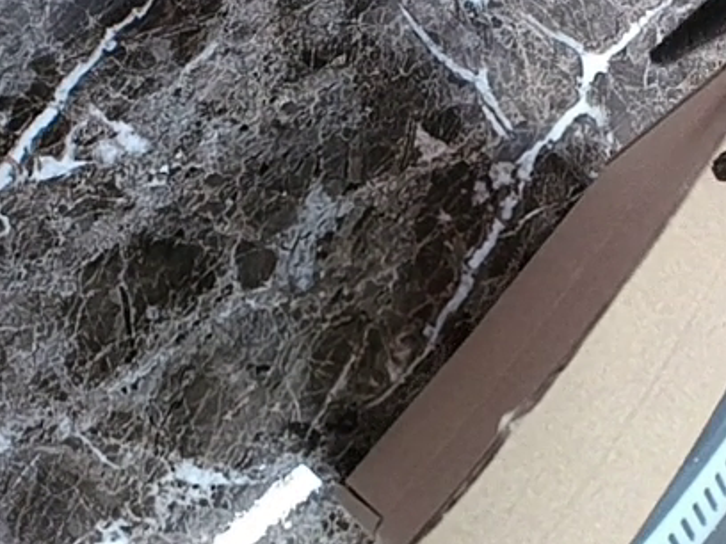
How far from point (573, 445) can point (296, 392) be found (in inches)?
4.72

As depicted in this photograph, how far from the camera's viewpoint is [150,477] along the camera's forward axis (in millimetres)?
201

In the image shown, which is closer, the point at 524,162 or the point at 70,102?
the point at 70,102

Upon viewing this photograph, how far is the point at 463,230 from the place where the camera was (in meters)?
0.24

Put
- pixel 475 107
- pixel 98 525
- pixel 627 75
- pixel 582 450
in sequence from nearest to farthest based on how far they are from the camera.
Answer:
pixel 582 450 < pixel 98 525 < pixel 475 107 < pixel 627 75

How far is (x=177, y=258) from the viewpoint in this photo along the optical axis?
211 millimetres

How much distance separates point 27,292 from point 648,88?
29.8cm

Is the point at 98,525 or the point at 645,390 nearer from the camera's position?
the point at 645,390

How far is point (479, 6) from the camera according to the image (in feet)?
0.84

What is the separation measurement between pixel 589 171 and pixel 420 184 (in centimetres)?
8.6

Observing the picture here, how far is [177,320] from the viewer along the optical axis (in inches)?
8.22

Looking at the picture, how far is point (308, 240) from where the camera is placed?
0.23 metres

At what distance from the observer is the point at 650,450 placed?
0.12 meters

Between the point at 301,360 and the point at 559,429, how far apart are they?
0.12 m

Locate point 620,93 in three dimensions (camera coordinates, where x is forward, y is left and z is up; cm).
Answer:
(27.6, -12.6, 9.0)

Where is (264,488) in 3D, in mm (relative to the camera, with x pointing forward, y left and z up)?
(212, 37, -79)

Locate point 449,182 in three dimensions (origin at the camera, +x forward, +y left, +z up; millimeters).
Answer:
(244, -35, 36)

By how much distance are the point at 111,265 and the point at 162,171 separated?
38 millimetres

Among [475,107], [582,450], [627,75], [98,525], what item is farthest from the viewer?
[627,75]

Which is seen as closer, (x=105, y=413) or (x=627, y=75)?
(x=105, y=413)

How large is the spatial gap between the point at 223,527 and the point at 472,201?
0.526 ft

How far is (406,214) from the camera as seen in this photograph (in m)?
0.24

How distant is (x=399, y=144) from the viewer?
9.41 inches
